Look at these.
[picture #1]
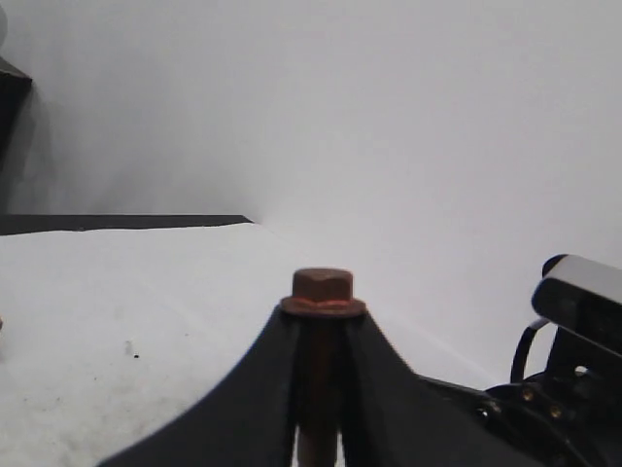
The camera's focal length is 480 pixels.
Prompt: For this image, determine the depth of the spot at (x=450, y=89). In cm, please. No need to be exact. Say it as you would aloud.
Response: seventy centimetres

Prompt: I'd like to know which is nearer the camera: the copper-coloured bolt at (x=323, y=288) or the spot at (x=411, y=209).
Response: the copper-coloured bolt at (x=323, y=288)

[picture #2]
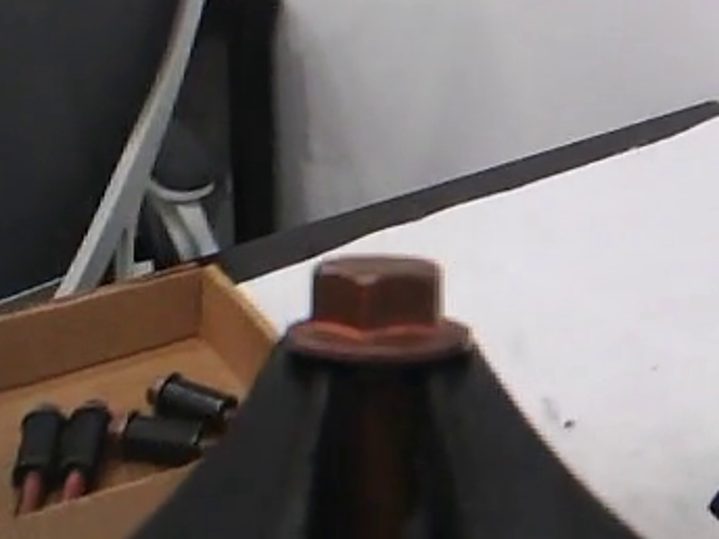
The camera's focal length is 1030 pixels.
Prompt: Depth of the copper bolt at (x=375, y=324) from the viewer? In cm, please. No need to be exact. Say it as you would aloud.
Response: eleven centimetres

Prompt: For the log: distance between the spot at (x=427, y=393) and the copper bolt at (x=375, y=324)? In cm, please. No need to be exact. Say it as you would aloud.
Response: one centimetre

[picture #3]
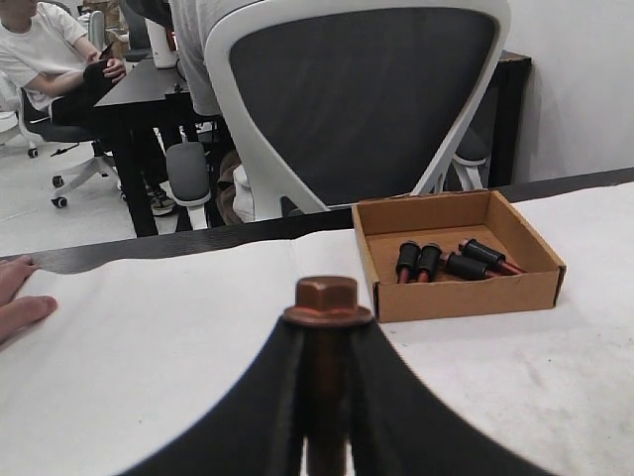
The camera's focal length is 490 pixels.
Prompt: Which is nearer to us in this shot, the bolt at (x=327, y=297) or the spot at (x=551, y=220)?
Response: the bolt at (x=327, y=297)

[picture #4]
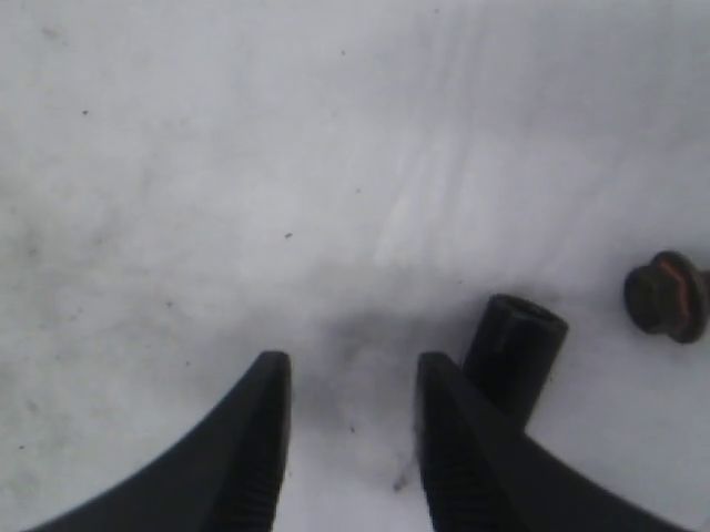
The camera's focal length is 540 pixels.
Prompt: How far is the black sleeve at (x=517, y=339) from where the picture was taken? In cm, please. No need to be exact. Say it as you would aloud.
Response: twelve centimetres

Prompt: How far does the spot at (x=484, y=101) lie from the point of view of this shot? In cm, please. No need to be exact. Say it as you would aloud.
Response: thirteen centimetres

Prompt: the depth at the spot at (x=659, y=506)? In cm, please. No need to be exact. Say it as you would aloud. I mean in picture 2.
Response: forty-four centimetres

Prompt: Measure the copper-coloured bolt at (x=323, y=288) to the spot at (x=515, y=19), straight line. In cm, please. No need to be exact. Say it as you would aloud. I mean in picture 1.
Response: sixty-five centimetres

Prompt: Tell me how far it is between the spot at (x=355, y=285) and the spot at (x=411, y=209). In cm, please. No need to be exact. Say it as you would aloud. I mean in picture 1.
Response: seventeen centimetres

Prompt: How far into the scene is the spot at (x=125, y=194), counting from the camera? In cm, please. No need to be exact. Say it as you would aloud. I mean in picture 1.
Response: one hundred fifteen centimetres

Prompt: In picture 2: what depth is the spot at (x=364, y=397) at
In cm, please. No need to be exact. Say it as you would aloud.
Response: eleven centimetres

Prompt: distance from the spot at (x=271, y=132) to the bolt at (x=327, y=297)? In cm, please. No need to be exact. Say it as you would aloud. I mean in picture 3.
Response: sixty-five centimetres

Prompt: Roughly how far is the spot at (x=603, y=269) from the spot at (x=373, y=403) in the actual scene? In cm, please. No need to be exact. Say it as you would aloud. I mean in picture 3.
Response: forty-five centimetres

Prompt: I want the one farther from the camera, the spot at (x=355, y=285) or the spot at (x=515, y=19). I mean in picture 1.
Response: the spot at (x=355, y=285)

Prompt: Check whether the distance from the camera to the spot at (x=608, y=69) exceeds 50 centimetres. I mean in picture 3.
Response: yep

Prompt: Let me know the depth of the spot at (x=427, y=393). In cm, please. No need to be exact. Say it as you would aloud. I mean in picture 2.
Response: ten centimetres

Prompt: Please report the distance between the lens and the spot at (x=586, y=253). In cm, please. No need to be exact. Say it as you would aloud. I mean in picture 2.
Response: sixty-four centimetres

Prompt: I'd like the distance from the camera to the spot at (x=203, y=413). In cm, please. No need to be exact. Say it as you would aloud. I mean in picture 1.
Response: seven centimetres

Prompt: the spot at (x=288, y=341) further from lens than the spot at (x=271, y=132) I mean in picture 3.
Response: nope

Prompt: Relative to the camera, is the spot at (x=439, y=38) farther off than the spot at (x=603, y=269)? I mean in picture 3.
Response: yep

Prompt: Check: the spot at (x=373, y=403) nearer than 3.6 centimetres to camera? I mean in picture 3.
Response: nope

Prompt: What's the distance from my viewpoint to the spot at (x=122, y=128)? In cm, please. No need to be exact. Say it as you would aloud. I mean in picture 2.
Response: eighty-four centimetres

